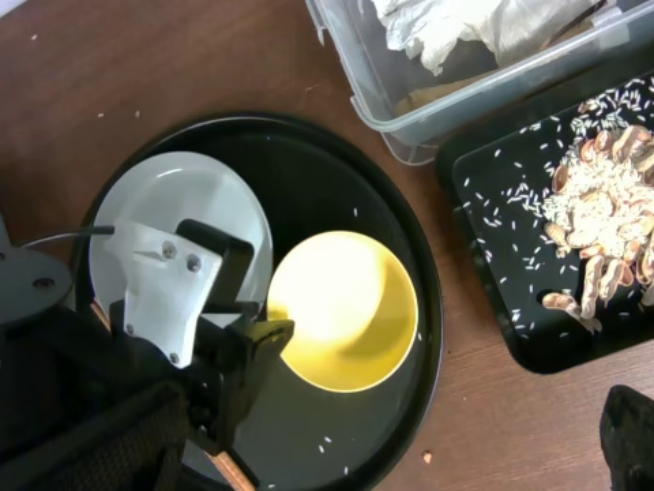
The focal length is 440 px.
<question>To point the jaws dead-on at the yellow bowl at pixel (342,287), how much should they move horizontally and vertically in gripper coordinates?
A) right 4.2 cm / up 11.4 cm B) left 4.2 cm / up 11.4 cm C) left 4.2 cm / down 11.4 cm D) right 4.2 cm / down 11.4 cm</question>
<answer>C)</answer>
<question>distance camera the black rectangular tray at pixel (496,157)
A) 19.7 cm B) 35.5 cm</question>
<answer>B)</answer>
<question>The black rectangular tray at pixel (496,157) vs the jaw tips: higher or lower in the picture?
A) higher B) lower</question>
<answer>A)</answer>
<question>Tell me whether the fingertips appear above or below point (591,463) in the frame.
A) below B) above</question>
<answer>B)</answer>
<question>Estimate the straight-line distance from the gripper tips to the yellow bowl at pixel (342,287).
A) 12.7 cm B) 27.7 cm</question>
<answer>B)</answer>
